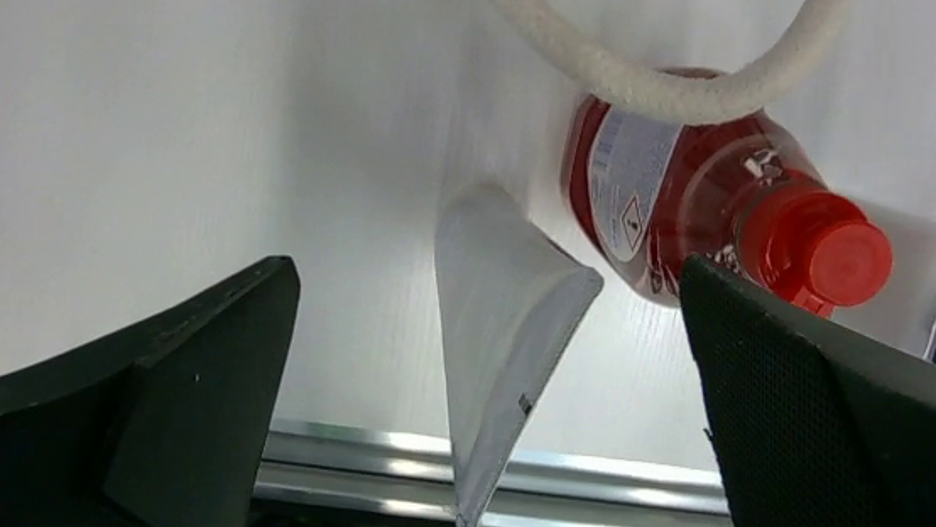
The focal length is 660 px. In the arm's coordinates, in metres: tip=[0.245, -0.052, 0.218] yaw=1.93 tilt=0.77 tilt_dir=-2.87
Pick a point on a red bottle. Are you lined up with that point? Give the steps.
Red bottle: at (663, 193)
Spot straight below the gripper: (455, 183)
Offset right in the picture ≈ 0.064 m
Offset up in the picture ≈ 0.010 m
Picture right, in the arm's axes = (cos(yaw), sin(yaw)) = (cos(1.93), sin(1.93)) = (-0.352, 0.936)
Picture up, in the arm's axes = (-sin(yaw), cos(yaw)) = (-0.936, -0.352)
Move = offset right * picture right + offset up * picture up = 0.064 * (-0.352, 0.936) + 0.010 * (-0.936, -0.352) = (-0.032, 0.056) m
New position = tip + move = (0.245, -0.052) + (-0.032, 0.056) = (0.213, 0.004) m
Distance to move = sqrt((-0.032)^2 + 0.056^2) = 0.064 m
Lined up (within 0.02 m)? 0.064 >= 0.02, so no
